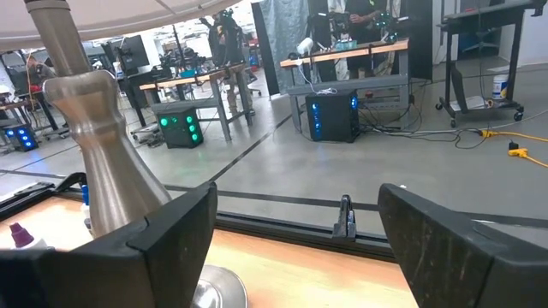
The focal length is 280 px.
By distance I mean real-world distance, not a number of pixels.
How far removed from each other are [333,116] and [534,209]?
1.42m

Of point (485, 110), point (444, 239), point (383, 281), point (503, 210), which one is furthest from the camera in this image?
point (485, 110)

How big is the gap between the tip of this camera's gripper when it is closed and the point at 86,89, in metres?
0.15

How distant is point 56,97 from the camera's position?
0.16 meters

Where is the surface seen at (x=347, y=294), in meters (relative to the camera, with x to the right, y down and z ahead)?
(0.075, 0.143, 0.282)

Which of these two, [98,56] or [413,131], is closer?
[413,131]

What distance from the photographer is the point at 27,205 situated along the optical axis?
2.017ft

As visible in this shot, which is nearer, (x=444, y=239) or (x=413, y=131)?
(x=444, y=239)

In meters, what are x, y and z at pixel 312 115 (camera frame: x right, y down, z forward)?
(0.341, -0.348, 2.460)

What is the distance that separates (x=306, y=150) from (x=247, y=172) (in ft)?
1.82

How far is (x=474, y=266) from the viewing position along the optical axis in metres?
0.06

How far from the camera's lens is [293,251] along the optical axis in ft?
1.17

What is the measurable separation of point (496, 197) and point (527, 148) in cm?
65.9

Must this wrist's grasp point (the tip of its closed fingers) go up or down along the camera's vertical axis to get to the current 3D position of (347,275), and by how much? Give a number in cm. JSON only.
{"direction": "down", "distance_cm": 11.5}

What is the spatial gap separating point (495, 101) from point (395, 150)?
99.5 cm

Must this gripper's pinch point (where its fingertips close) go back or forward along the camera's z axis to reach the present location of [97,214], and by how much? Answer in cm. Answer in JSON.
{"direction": "forward", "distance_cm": 6.8}

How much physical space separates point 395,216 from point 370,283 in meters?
0.24

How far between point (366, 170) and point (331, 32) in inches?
53.34

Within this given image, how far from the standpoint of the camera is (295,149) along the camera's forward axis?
2392mm

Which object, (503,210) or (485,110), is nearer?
(503,210)

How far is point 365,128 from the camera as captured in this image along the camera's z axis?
8.398 ft

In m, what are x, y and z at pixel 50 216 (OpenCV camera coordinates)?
(-0.463, 0.128, 0.569)

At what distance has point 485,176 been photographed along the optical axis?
5.034 feet

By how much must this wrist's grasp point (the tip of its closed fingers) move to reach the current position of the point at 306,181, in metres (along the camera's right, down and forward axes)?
(0.205, 0.158, 1.733)

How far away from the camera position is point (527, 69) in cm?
327.5

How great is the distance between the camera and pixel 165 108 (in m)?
2.98

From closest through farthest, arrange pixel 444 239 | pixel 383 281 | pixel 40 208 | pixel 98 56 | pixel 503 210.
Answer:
pixel 444 239, pixel 383 281, pixel 40 208, pixel 503 210, pixel 98 56
